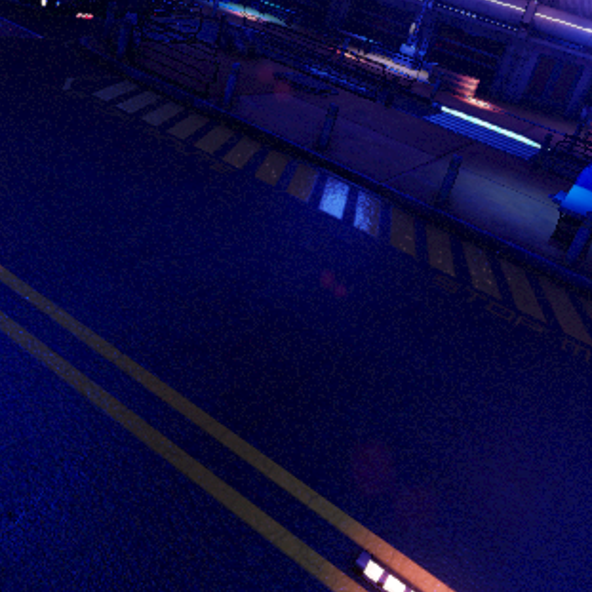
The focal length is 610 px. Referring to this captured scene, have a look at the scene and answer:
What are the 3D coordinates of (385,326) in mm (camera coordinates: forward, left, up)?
(8015, -1162, -328)

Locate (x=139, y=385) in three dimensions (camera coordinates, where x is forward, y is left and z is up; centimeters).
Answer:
(591, 145, -77)

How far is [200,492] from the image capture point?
5.14 metres

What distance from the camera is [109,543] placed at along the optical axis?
4.58 m

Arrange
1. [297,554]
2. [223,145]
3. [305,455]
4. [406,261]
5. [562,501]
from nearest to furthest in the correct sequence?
[297,554] → [305,455] → [562,501] → [406,261] → [223,145]

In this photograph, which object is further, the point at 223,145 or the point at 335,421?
the point at 223,145

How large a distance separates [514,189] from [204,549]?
1263 cm

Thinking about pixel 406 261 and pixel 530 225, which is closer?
pixel 406 261

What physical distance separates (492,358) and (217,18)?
2351 centimetres

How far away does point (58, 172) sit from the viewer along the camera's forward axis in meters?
9.12

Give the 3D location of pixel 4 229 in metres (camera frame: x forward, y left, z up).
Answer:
(7.44, 3.53, 0.86)

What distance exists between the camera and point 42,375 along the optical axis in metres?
5.67

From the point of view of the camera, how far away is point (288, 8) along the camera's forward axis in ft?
109

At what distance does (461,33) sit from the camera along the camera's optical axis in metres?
29.0

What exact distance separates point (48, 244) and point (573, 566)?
638 centimetres

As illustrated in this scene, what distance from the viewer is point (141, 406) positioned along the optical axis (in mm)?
5705

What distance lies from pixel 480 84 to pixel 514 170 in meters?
14.8

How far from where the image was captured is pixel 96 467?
5054 millimetres

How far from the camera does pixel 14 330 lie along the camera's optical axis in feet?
19.8

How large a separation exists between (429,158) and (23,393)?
1201 cm

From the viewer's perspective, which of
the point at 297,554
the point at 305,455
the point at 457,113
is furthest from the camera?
the point at 457,113

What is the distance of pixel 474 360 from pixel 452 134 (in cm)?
1236

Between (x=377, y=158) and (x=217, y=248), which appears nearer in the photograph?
(x=217, y=248)
